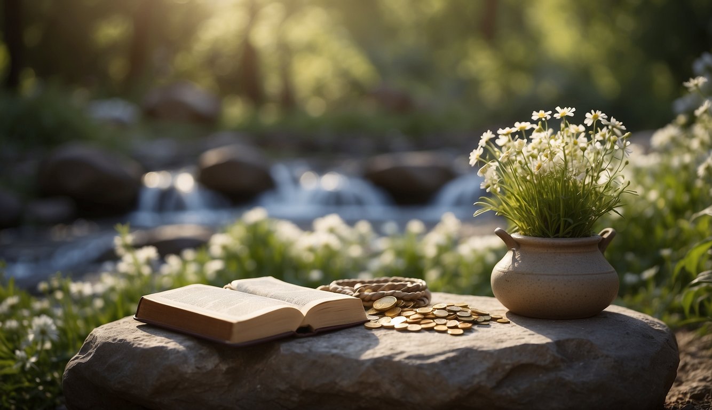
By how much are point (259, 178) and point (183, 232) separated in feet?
17.7

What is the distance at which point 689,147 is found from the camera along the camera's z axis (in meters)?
5.10

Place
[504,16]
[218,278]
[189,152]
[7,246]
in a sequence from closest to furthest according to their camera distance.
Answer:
[218,278]
[7,246]
[189,152]
[504,16]

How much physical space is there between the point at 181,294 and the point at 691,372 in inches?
106

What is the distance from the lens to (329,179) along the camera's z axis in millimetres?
13461

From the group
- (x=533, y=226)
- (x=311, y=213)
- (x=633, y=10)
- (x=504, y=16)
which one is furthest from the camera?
(x=504, y=16)

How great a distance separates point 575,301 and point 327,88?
2836 cm

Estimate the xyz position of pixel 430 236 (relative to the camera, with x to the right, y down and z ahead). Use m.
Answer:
(0.68, 0.28, 5.96)

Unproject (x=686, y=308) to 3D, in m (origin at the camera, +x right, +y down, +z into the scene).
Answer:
(1.83, 0.57, 3.64)

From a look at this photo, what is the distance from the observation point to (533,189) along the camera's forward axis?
2.90 m

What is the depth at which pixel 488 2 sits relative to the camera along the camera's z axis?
26453 mm

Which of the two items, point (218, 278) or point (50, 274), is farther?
point (50, 274)

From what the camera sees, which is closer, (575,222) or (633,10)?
(575,222)

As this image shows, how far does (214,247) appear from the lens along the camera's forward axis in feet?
17.7

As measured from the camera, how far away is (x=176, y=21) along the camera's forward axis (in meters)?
29.1

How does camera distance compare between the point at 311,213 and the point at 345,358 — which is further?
the point at 311,213

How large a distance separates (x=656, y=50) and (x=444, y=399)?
18.9m

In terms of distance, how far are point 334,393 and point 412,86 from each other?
2664 centimetres

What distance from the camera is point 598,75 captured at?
22547 millimetres

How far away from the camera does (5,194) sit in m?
11.2

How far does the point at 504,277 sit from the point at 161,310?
1499 millimetres

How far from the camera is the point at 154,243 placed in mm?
7484

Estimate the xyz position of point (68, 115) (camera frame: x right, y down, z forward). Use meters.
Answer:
(-6.58, -2.06, 15.06)
